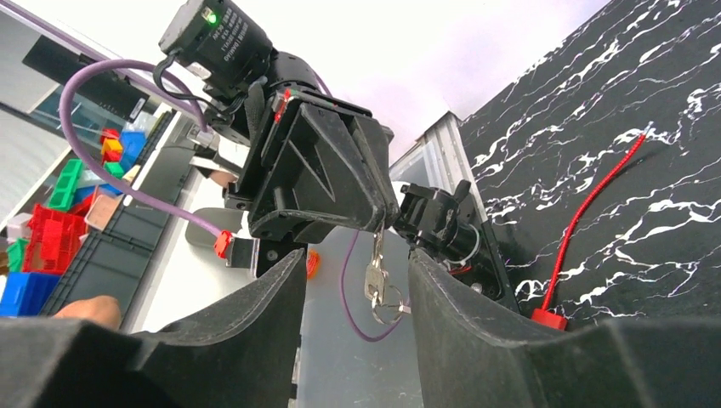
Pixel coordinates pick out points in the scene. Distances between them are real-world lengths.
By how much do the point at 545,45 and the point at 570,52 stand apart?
0.062 meters

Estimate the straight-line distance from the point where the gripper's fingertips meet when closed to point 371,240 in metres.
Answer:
0.640

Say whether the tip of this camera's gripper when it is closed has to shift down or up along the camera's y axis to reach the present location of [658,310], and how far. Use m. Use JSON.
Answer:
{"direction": "down", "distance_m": 0.080}

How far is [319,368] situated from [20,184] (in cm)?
248.5

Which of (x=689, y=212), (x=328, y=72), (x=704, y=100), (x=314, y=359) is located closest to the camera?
(x=689, y=212)

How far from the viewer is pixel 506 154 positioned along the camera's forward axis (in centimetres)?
59.6

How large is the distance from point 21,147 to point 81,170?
42.1 cm

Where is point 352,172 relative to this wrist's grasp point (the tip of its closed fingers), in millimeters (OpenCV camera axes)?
(-2, -36, 24)

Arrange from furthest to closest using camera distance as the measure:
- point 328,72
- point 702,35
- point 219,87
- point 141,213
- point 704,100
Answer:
point 141,213, point 328,72, point 702,35, point 704,100, point 219,87

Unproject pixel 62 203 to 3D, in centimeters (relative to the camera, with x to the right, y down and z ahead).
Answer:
(-171.0, -2.4, 208.7)

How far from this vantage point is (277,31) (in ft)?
2.085

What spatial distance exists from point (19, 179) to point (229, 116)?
8.915 feet

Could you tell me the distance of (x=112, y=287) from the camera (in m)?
1.946

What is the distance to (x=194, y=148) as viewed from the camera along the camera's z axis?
90.5 cm

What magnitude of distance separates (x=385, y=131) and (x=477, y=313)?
15.4cm

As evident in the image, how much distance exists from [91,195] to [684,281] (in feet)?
8.887

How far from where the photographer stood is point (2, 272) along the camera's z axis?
1786mm

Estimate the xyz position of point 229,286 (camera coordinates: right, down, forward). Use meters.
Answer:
(-0.870, 0.519, 2.439)

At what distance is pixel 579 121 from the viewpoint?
0.513m

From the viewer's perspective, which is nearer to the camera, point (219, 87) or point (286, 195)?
point (286, 195)

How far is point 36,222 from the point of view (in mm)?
1917

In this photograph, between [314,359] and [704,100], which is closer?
[704,100]

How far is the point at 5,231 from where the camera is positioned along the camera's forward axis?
195.2cm

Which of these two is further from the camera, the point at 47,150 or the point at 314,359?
the point at 47,150

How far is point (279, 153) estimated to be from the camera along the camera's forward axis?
8.42 inches

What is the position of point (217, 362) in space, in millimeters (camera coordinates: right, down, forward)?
(-22, 24, 57)

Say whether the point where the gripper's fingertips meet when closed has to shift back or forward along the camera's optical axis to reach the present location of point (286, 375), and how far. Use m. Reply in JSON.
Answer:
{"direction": "back", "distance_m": 0.040}
